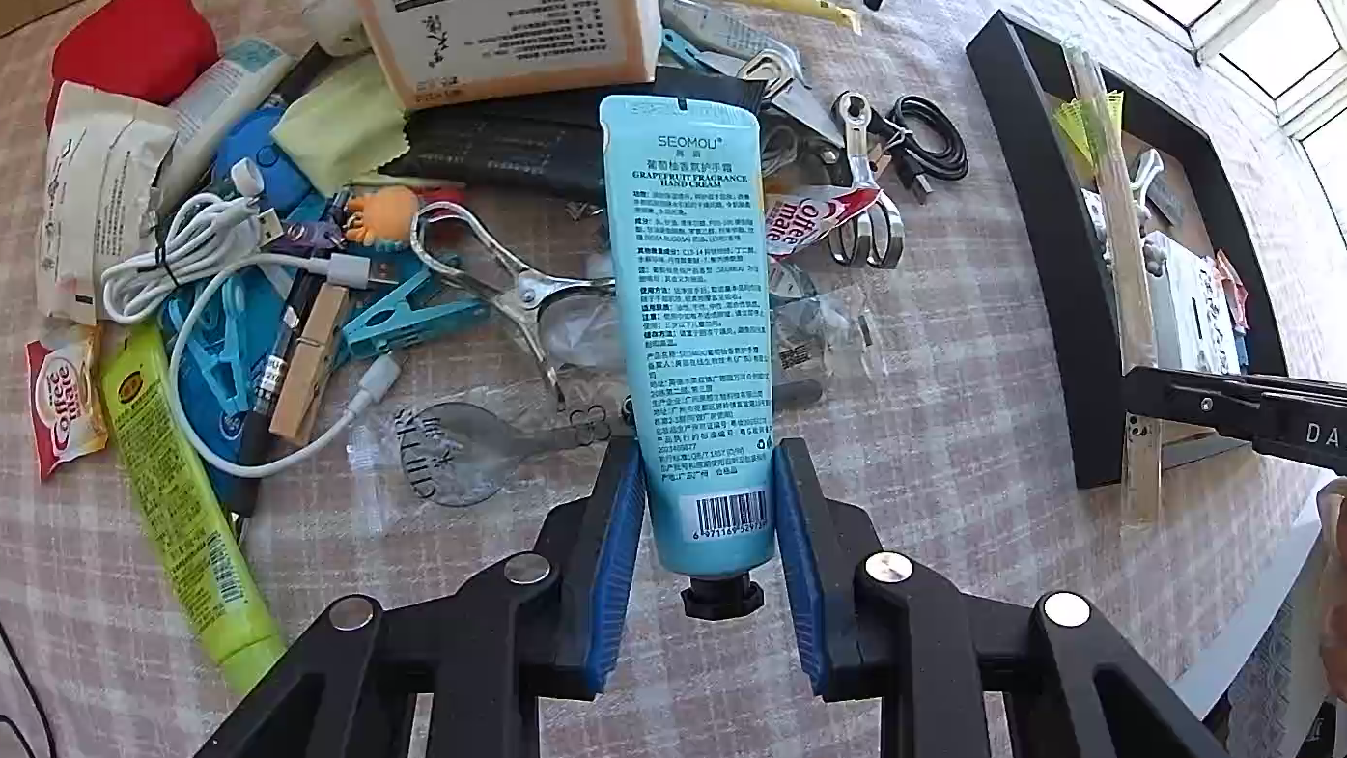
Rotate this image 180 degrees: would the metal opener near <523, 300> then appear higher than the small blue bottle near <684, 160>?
Yes.
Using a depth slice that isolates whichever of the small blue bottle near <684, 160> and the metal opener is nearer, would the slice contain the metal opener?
No.
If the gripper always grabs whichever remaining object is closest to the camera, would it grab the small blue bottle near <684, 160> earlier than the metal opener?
Yes.
